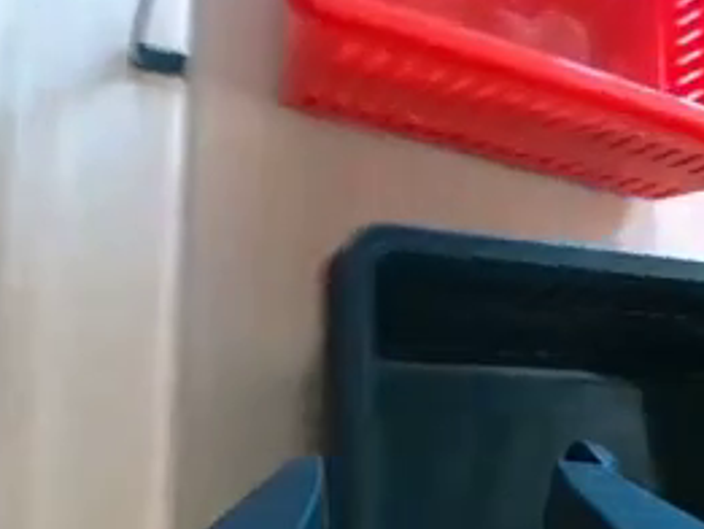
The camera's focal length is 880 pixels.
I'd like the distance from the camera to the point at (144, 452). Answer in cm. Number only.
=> 34.2
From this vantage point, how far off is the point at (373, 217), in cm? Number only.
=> 24.2
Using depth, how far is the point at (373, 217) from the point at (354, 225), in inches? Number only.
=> 0.3
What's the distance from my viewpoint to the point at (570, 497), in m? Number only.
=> 0.092
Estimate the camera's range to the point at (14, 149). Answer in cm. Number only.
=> 35.8
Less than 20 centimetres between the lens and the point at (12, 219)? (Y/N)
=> N
